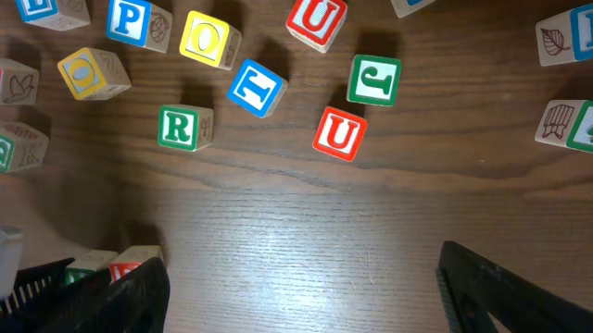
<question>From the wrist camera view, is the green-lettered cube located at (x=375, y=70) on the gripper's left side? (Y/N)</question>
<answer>N</answer>
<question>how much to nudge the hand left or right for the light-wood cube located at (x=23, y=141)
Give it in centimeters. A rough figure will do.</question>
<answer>22 left</answer>
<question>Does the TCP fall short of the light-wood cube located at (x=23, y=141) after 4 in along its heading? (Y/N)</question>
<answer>Y</answer>
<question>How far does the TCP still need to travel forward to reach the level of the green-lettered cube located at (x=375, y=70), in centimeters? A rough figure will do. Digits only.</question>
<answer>13</answer>
